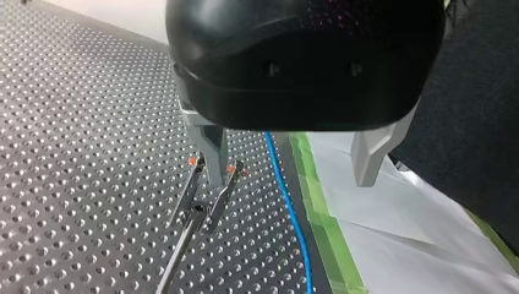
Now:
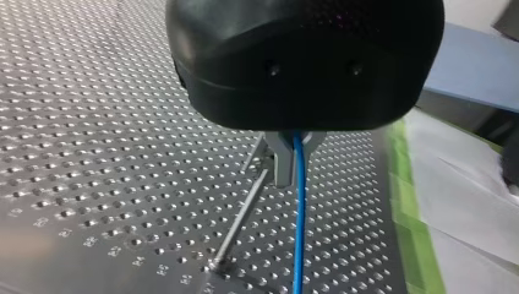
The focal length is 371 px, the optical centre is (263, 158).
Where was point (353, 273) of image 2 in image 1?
[281, 283]
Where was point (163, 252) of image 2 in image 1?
out of view
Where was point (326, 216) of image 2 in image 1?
[249, 231]
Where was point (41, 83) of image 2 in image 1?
out of view
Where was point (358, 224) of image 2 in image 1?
[279, 232]
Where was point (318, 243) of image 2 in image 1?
[246, 260]
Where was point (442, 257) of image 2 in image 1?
[352, 246]
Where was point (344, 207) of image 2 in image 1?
[264, 218]
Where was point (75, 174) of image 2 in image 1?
out of view
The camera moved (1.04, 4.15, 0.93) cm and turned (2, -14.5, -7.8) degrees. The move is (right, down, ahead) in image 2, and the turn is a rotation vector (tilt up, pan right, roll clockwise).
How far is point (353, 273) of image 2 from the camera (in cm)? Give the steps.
Same point in image 1: (281, 283)
Lens distortion: small
Corrected for the turn = (281, 283) rotated by (-2, 14.5, 7.8) degrees = (360, 311)
Shift in y = 311 - 273 = 38 px
Pixels from centre = 311 - 158 = 153 px
Depth = (focal length · move down - pixels from centre · move ahead) / shift = (371 · 4.15 - 153 · 0.93) / 38 = (1539.65 - 142.29) / 38 = 1397.36 / 38 = 36.8 cm
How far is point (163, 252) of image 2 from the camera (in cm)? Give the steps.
Same point in image 1: out of view, so can't triangulate
Depth ≈ 30.7 cm
